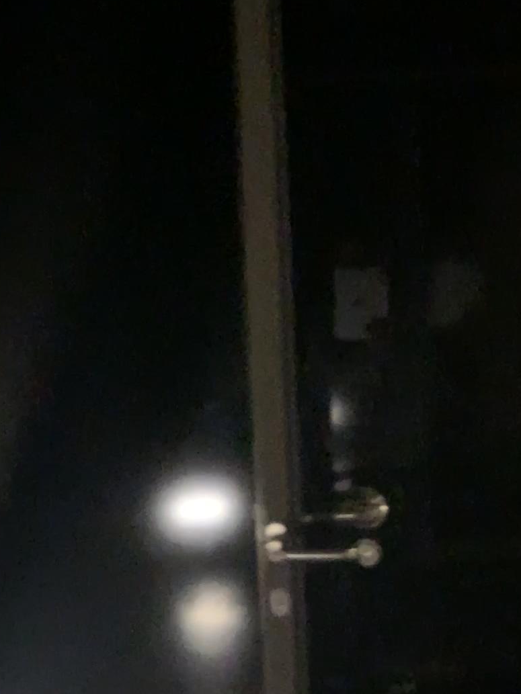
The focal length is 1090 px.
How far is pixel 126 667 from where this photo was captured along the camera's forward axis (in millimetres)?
2143

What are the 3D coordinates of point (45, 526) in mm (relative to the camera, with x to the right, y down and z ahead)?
(-420, 351, 2152)

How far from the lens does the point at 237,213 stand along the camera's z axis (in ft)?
6.41

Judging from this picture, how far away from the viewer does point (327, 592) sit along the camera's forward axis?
6.67 ft

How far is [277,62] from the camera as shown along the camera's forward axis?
1770 millimetres

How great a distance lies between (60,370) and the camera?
2.12 m

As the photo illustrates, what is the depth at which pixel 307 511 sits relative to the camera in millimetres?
1940

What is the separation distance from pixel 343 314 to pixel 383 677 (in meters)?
0.69

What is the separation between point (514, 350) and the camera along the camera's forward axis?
1944 mm

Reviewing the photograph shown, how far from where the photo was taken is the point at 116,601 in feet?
7.01

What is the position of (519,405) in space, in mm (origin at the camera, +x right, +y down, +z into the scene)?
(467, 106, 1941)

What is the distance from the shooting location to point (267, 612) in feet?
6.09

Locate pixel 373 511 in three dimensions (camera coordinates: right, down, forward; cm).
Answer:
(20, 30, 195)
